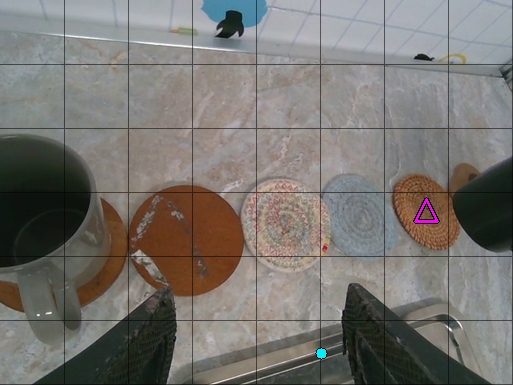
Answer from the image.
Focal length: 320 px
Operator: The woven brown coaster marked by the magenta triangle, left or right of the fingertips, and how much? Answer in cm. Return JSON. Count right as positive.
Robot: {"right_cm": 22.8}
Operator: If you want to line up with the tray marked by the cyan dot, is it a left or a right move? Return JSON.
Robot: {"estimate": "right"}
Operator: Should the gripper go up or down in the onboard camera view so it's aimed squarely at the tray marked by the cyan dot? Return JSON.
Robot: {"estimate": "down"}
